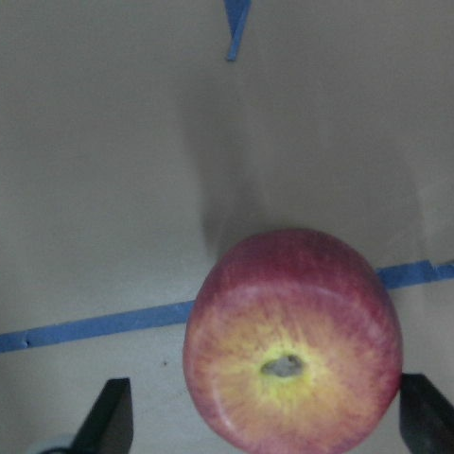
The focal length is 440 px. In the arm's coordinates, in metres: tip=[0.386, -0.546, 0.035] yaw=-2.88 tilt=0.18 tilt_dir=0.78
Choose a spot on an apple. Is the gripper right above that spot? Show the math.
Apple: at (291, 340)
Spot straight below the gripper: (262, 385)
Error right in the image: about 0.012 m
Error up in the image: about 0.028 m
Image right, in the arm's axes = (cos(yaw), sin(yaw)) = (cos(-2.88), sin(-2.88)) = (-0.966, -0.259)
Image up, in the arm's axes = (-sin(yaw), cos(yaw)) = (0.259, -0.966)
Move = error right * image right + error up * image up = 0.012 * (-0.966, -0.259) + 0.028 * (0.259, -0.966) = (-0.004, -0.030) m
Target = tip + move = (0.386, -0.546) + (-0.004, -0.030) = (0.382, -0.576) m
Distance to move = sqrt((-0.004)^2 + (-0.030)^2) = 0.030 m
Lined up (within 0.02 m)? 0.030 >= 0.02, so no
